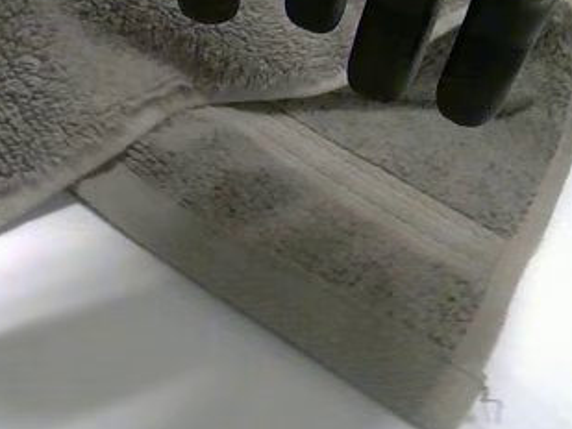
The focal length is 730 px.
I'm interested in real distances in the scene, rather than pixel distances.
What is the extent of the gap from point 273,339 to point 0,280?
6.5 cm

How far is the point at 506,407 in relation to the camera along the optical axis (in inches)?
7.33

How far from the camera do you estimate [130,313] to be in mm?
165

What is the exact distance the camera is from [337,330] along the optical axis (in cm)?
18.4

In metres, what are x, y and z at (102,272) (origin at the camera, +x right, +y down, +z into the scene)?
(-0.044, 0.014, 0.173)

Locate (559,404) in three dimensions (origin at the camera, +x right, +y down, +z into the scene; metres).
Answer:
(0.070, 0.049, 0.195)

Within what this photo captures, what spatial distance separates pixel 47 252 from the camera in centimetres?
17.2

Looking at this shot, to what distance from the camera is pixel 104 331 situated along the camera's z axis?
0.158m

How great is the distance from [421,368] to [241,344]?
0.045 meters

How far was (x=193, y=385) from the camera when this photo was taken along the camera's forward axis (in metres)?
0.155

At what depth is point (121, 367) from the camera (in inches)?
5.98

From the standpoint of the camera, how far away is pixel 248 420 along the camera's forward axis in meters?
0.153

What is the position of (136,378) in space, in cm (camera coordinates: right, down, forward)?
(-3.1, 3.4, 15.1)

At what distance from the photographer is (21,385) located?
0.459 ft
